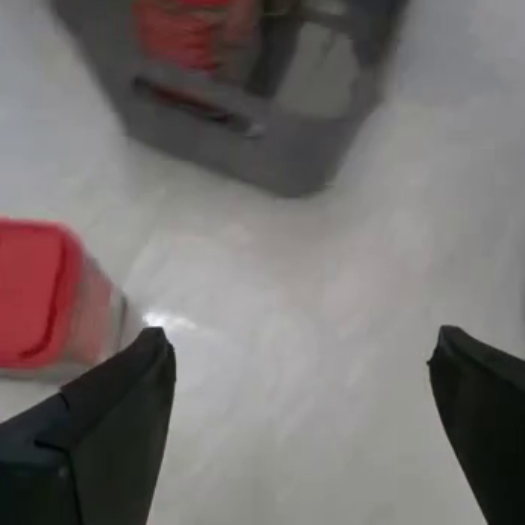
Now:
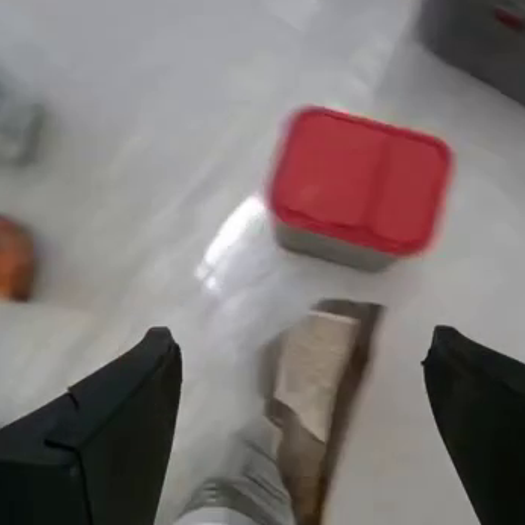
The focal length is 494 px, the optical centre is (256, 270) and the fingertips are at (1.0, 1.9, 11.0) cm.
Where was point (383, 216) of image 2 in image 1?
out of view
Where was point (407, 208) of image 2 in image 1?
[23, 309]
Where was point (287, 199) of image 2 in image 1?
out of view
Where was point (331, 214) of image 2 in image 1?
out of view
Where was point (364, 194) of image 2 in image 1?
out of view
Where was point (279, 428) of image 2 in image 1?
out of view
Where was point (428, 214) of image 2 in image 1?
[50, 311]
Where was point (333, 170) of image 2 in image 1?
out of view
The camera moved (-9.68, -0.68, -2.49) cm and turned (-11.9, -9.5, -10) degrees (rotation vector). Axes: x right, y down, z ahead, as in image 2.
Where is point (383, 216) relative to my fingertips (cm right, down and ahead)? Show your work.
In image 1: out of view, so can't triangulate
Depth by eye ≈ 17.8 cm
Right of the camera = (x - centre x) * depth / focal length = (383 - 256) * 17.8 / 494 = 4.6 cm
Down from the camera = (y - centre y) * depth / focal length = (216 - 270) * 17.8 / 494 = -1.9 cm
Offset = (right, down, depth) - fingertips = (4.6, -1.9, 17.8) - (1.0, 1.9, 11.0) = (3.6, -3.8, 6.8) cm
Between the fingers? no
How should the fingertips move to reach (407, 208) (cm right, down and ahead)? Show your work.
In image 1: (23, 309)
Lens distortion: small
Corrected for the turn = (23, 309) rotated by (11.9, 9.5, 10) degrees = (120, 175)
Disparity in x = 120 - 407 = -287 px
Pixels from centre = 120 - 256 = -136 px
Depth = (focal length * move right - pixels from centre * move ahead) / disparity = (494 * (-9.68) - (-136) * (-2.49)) / (-287) = (-4781.92 - 338.64) / (-287) = -5120.56 / (-287) = 17.8 cm
Right of the camera = (x - centre x) * depth / focal length = (407 - 256) * 17.8 / 494 = 5.4 cm
Down from the camera = (y - centre y) * depth / focal length = (208 - 270) * 17.8 / 494 = -2.2 cm
Offset = (right, down, depth) - fingertips = (5.4, -2.2, 17.8) - (1.0, 1.9, 11.0) = (4.4, -4.1, 6.8) cm
Between the fingers? no
